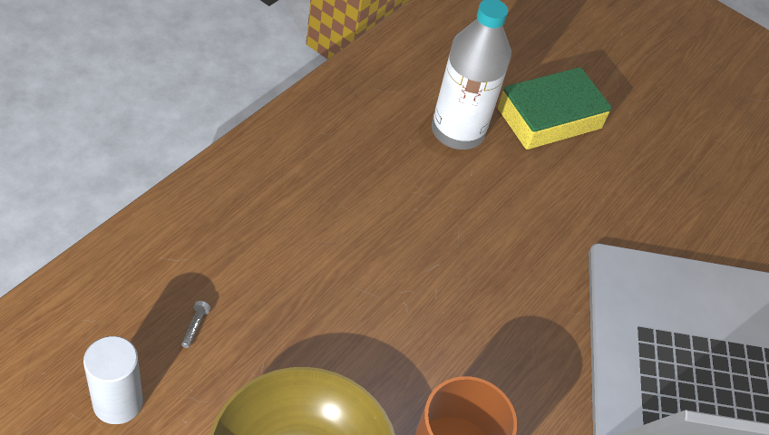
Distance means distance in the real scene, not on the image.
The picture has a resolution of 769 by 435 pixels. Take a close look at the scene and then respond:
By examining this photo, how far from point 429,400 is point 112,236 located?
0.373 m

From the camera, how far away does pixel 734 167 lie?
1179 mm

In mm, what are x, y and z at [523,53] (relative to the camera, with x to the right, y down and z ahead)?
(176, -207, 1249)

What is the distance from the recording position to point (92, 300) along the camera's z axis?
3.121ft

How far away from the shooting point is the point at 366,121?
3.745 ft

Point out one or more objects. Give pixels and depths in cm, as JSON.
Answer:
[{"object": "bottle", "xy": [472, 79], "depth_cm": 104.7}, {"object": "cylinder", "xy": [113, 379], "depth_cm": 81.6}]

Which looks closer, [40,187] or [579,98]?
[579,98]

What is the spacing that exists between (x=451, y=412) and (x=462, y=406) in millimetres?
16

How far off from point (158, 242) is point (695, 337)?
55.4 cm

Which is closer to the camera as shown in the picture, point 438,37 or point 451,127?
point 451,127

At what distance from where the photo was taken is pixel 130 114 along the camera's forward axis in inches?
80.97

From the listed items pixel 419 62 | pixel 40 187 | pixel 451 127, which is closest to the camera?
pixel 451 127

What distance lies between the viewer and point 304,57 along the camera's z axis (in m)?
2.229

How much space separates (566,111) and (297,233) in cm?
34.9

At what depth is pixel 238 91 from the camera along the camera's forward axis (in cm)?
213.9

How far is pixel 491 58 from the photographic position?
3.382 ft

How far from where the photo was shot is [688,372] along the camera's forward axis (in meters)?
0.980

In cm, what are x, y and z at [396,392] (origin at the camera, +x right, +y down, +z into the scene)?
(1.2, 16.6, 93.6)
